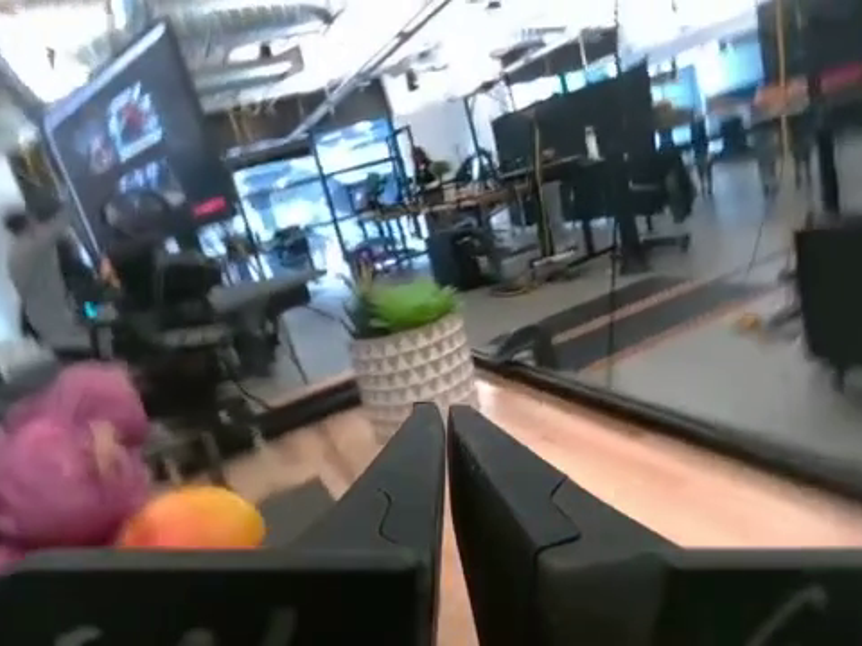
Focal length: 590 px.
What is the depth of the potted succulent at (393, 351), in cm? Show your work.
Physical size ≈ 12.4 cm
Endpoints: (353, 362), (464, 334)
Size in the image = √((464 − 353)² + (362 − 334)²) = 114 px
Depth = focal length × physical size / size in the image = 590 × 12.4 / 114 = 64.2 cm
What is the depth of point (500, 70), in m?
4.836
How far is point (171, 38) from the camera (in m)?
0.948
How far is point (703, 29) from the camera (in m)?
4.250
